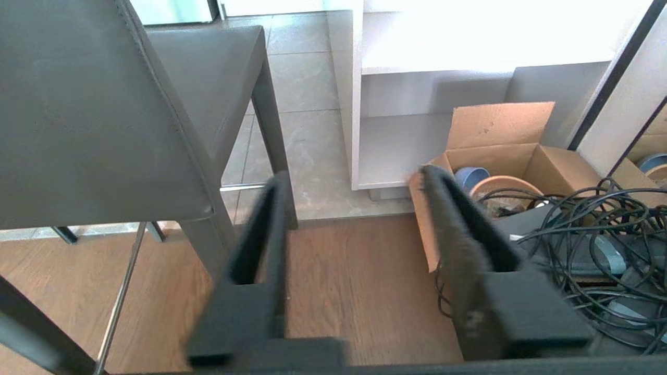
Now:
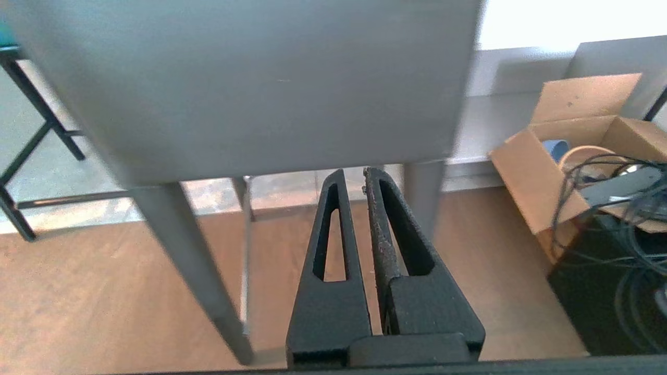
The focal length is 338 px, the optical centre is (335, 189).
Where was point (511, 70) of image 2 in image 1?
[450, 89]
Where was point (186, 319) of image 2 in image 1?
hidden
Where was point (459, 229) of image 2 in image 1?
[372, 258]
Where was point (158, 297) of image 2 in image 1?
hidden
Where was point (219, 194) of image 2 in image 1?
hidden
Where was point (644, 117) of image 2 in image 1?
[567, 146]
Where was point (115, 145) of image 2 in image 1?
out of view
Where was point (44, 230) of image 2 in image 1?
out of view
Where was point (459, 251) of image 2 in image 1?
[367, 282]
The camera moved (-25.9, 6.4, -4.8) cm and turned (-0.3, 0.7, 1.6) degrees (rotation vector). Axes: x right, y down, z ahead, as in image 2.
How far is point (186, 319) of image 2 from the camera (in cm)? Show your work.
Match in image 1: hidden, so can't triangulate
Depth by eye ≈ 79.8 cm
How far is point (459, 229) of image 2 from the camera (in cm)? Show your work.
Match in image 1: (372, 258)
Lens distortion: small
Without the rotation = (372, 258) rotated by (0.3, -0.7, -1.6) degrees = (370, 255)
Disparity in x = 370 - 459 = -89 px
Pixels from centre = 370 - 335 = 35 px
Depth = (focal length · move right - pixels from centre · move ahead) / disparity = (338 · (-25.9) - 35 · (-4.8)) / (-89) = (-8754.2 - (-168)) / (-89) = -8586.2 / (-89) = 96.5 cm
